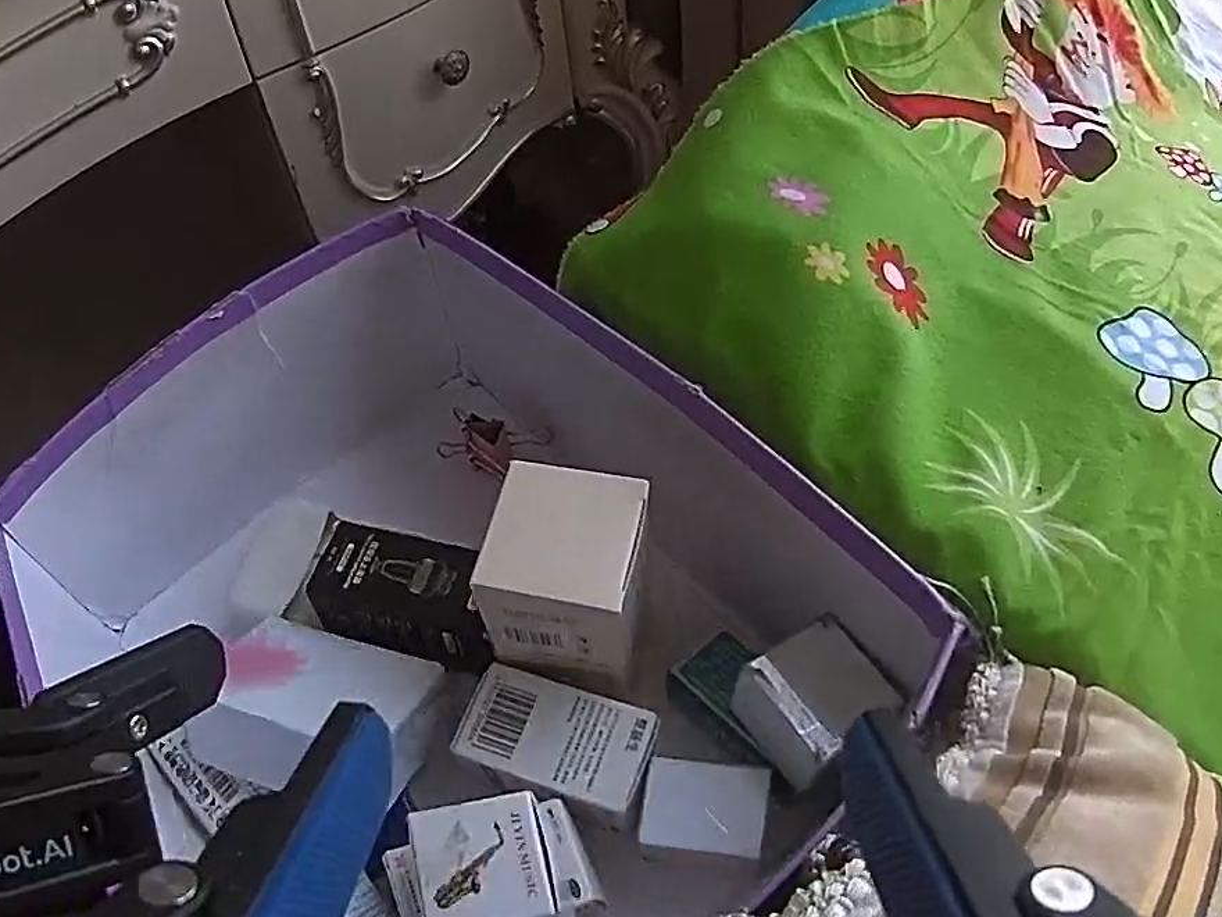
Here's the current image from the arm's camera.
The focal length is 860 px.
Can you tell whether the smaller white box at <563, 552> is broader than 1 inch? (Y/N)
=> Y
How long is the smaller white box at <563, 552> in reality? Reply in plain English.
=> The real-world length of the smaller white box at <563, 552> comes to approximately 2.9 inches.
